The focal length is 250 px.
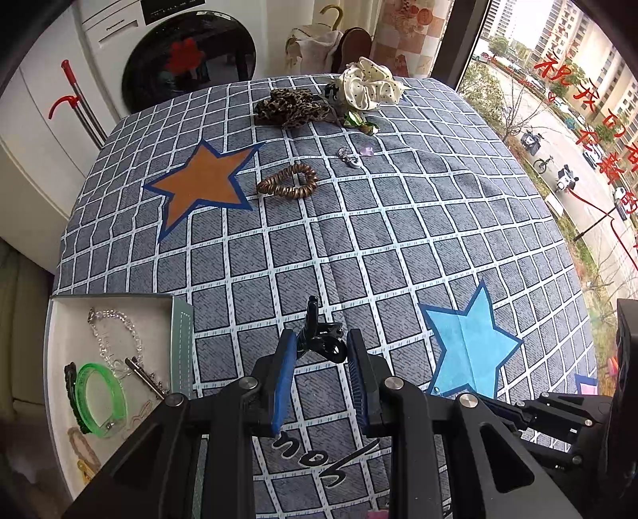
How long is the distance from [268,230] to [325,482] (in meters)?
0.228

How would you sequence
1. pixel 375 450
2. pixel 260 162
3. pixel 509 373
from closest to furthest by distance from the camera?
pixel 375 450, pixel 509 373, pixel 260 162

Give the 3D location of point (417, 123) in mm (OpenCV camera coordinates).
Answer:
(150, -234, 314)

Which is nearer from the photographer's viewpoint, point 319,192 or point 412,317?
point 412,317

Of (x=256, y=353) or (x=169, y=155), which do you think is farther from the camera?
(x=169, y=155)

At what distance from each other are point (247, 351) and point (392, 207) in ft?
0.640

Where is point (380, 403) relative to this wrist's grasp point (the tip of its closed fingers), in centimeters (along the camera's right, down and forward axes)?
(1.9, 0.6, -6.2)

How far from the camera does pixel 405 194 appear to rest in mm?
250

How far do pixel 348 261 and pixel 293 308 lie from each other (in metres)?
0.063

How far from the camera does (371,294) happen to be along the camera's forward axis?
206mm

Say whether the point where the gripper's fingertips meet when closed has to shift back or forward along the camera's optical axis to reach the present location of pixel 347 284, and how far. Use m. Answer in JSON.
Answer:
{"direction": "forward", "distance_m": 0.077}

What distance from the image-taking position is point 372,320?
197 millimetres

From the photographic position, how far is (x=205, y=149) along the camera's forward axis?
0.881 feet

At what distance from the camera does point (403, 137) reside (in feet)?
0.956

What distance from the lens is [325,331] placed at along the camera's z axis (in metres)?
0.134

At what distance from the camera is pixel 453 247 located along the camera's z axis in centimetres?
22.9

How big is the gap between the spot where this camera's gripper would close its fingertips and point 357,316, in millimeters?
74

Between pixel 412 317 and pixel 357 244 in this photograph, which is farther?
pixel 357 244

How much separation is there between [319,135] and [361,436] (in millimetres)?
329

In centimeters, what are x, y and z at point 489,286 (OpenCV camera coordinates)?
(17.6, 1.4, 21.5)

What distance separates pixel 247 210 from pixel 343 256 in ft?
0.345

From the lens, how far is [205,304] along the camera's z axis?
0.195 m

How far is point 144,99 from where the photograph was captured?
51.5cm

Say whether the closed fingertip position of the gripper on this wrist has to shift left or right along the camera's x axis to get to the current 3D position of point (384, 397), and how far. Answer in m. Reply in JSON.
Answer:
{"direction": "right", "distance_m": 0.020}

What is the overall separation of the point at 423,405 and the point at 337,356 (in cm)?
7.4

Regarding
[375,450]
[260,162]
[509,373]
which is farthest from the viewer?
[260,162]

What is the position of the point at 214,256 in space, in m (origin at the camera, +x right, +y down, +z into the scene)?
(-0.099, -0.015, 0.212)
